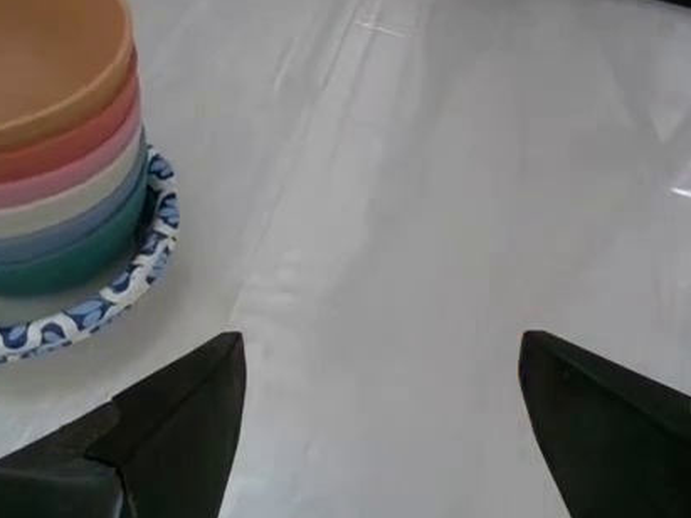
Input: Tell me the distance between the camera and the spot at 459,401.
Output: That's 358 mm.
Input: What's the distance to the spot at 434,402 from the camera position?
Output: I'd estimate 354 mm.
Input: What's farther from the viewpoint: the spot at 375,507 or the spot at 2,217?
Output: the spot at 375,507
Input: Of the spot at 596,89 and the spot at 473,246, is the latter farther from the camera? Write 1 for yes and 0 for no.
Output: 0
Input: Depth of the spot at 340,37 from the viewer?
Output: Looks like 568 mm.
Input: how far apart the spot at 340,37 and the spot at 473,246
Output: Roughly 278 mm.
